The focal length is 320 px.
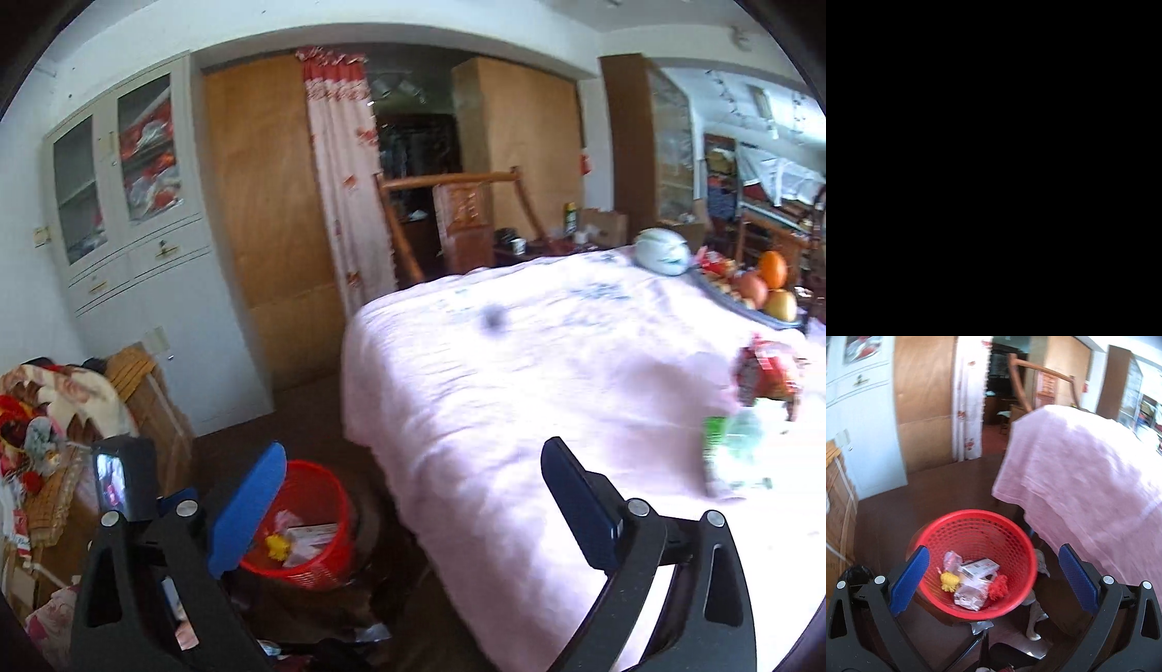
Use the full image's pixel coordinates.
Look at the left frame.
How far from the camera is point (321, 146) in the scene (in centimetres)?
134.4

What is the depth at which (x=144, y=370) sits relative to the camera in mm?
901

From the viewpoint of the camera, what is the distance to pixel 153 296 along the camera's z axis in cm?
98.6

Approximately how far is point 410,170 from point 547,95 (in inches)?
86.22

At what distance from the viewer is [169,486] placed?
34.61 inches

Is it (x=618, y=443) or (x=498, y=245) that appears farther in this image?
(x=498, y=245)

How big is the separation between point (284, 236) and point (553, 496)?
1729 mm

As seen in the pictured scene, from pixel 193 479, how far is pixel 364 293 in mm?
1355

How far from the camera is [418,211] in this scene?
357.7 cm

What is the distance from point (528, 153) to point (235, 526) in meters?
2.480

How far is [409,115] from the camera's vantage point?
3.152 meters

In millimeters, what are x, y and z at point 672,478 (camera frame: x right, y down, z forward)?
(194, 94, 167)

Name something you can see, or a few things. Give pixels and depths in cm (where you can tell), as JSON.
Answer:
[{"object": "green label", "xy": [734, 455]}, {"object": "blanket", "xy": [62, 393]}, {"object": "basket", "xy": [315, 496], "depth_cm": 50.1}, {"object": "red wrapper", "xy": [767, 370]}, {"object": "white cabinet", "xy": [134, 207]}, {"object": "wooden chair", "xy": [454, 207], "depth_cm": 94.4}]

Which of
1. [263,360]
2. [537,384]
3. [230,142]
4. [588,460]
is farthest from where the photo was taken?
[263,360]

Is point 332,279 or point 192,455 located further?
point 332,279

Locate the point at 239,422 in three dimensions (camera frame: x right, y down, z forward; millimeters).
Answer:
(-904, 362, 1427)

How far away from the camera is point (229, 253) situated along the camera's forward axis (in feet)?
4.357

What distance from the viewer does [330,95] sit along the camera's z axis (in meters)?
1.227
